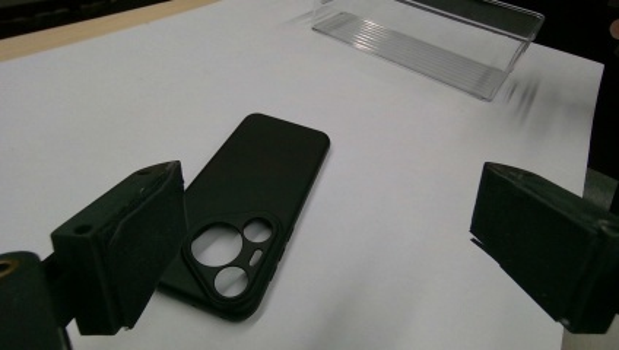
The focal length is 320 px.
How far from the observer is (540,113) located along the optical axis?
1.170 feet

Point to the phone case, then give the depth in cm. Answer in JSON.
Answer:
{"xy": [251, 203], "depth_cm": 21.1}

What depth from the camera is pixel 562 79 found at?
1.390 ft

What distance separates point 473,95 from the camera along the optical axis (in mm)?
367

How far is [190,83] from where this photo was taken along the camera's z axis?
1.039 feet

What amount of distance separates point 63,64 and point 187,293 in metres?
0.29

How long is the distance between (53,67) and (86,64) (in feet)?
0.09

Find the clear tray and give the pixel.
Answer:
(429, 40)

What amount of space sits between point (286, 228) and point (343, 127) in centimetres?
13.0

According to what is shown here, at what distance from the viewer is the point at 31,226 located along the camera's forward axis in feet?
0.63

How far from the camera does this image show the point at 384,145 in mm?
286

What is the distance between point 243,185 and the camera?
220mm

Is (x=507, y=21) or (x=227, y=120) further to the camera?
(x=507, y=21)

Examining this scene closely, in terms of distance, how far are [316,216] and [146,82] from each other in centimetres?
22.3

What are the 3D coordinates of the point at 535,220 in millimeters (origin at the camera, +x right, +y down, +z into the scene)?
(51, 10, 71)

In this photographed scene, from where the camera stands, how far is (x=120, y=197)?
0.07 meters

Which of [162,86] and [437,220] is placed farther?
[162,86]

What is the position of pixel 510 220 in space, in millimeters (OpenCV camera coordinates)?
(50, 11, 78)

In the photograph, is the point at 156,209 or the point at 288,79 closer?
the point at 156,209
